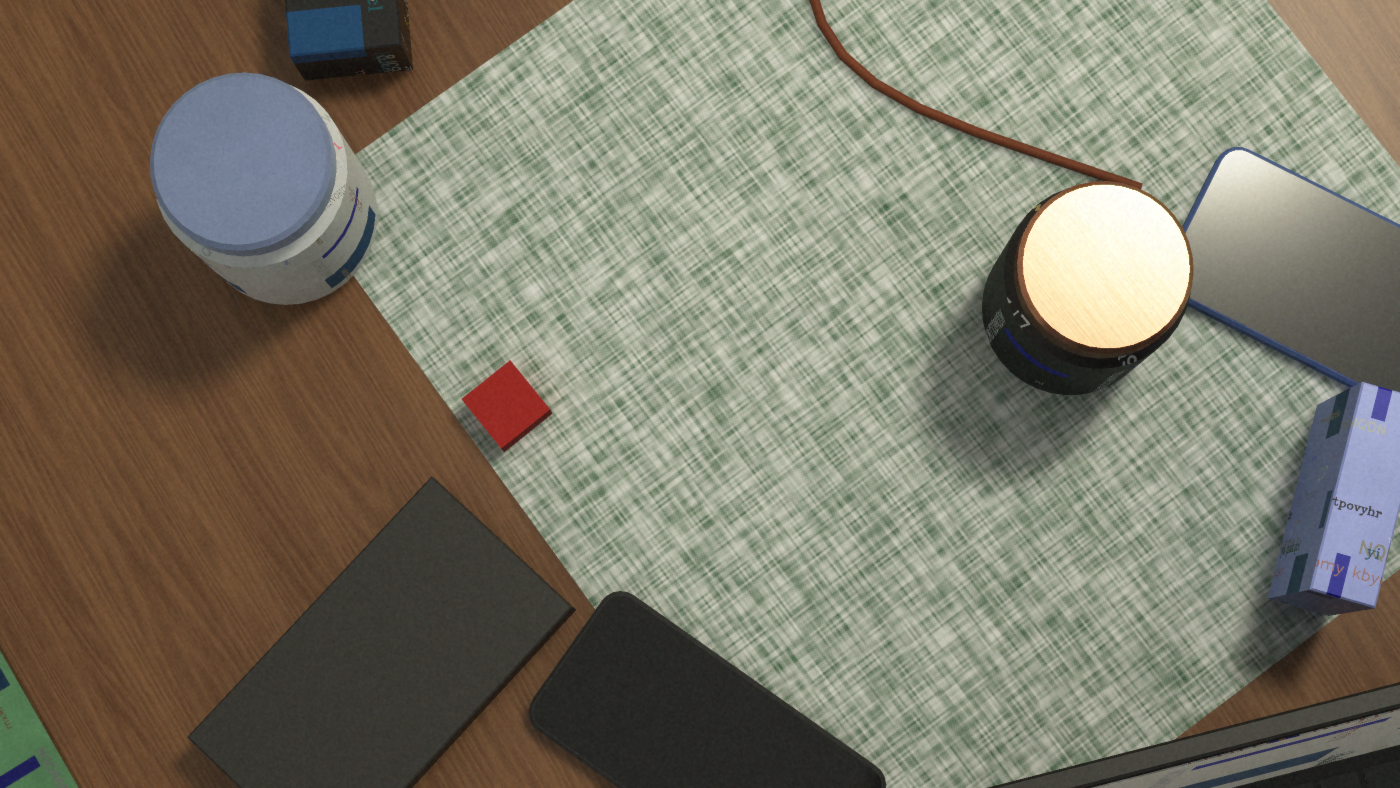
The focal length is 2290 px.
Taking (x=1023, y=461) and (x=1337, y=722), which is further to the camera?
(x=1023, y=461)

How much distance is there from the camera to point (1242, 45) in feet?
3.315

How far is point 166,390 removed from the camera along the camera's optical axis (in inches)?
39.09

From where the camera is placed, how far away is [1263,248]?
3.246ft

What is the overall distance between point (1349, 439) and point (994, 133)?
0.205 meters

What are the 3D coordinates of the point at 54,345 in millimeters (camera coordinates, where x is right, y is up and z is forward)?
(-281, 21, 996)

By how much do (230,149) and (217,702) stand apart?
24.1 centimetres

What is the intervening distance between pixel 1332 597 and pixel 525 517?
0.336 meters

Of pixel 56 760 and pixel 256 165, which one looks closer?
pixel 256 165

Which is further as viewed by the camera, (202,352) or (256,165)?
(202,352)

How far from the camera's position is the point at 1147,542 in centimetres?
98.0

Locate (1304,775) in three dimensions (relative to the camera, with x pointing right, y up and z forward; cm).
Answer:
(25.2, -15.9, 95.4)

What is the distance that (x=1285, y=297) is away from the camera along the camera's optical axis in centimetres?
98.6

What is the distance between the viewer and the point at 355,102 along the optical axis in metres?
1.010

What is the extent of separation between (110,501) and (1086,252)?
1.402ft

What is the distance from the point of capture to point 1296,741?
0.805 metres

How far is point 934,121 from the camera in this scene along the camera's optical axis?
39.62 inches

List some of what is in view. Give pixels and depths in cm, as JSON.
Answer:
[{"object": "jar", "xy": [263, 188], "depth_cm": 89.2}]
